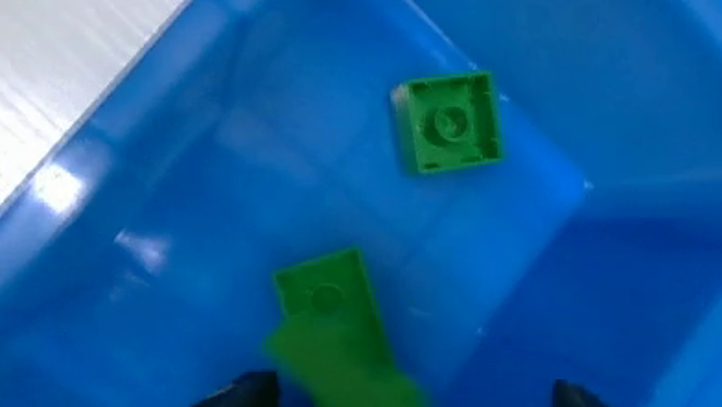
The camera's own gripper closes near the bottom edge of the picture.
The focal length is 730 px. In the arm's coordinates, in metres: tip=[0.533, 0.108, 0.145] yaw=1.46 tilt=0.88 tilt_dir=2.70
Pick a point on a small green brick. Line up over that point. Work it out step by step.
Small green brick: at (448, 116)
Spot straight below the gripper: (306, 340)
Gap right in the picture ≈ 0.051 m
Gap up in the picture ≈ 0.080 m
Picture right, in the arm's axes = (cos(yaw), sin(yaw)) = (cos(1.46), sin(1.46)) = (0.111, 0.994)
Picture up, in the arm's axes = (-sin(yaw), cos(yaw)) = (-0.994, 0.111)
Move = gap right · picture right + gap up · picture up = 0.051 · (0.111, 0.994) + 0.080 · (-0.994, 0.111) = (-0.074, 0.060) m
Target = tip + move = (0.533, 0.108) + (-0.074, 0.060) = (0.459, 0.168) m
Length of the move = √((-0.074)² + 0.060²) = 0.095 m
Already lined up (within 0.02 m)? 0.095 ≥ 0.02, so no
